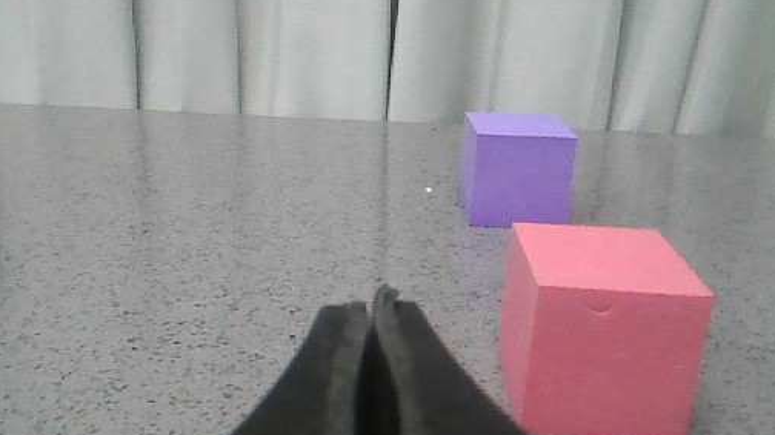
If the image is revealed gradually from the bottom up, which of the purple cube at (517,157) or the pink cube at (606,308) appears last?
Answer: The purple cube
To centre the purple cube at (517,157), which direction would be counterproductive to pan, right or left?
Answer: Left
Hand placement for shoving the pink cube at (606,308) toward the gripper: left or right side of it, from the camera's view?
Answer: Right
If a background remover erased everything farther away than the nearer of the pink cube at (606,308) and the purple cube at (517,157), would the pink cube at (606,308) be erased?
Answer: No
